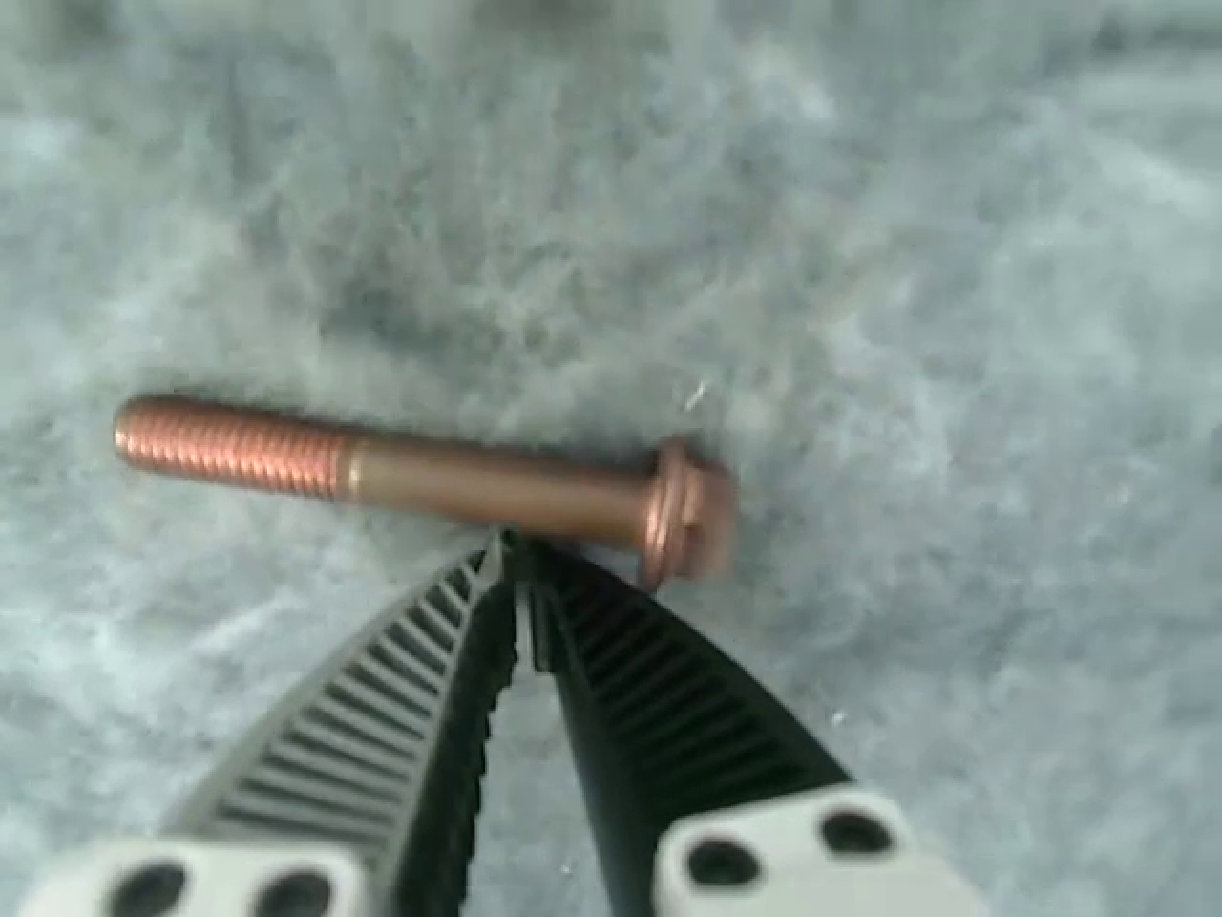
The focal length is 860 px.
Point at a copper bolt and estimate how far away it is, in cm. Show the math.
Pixel: (422, 478)
Opposite edges: (141, 469), (733, 519)
Span in pixels = sqrt((733 - 141)^2 + (519 - 469)^2) = 594 px
Real span ≈ 8.0 cm
Depth = focal length * real span / span in pixels = 860 * 8.0 / 594 = 11.6 cm
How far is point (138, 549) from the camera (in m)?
0.123
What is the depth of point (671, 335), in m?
0.112
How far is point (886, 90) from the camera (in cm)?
10.2
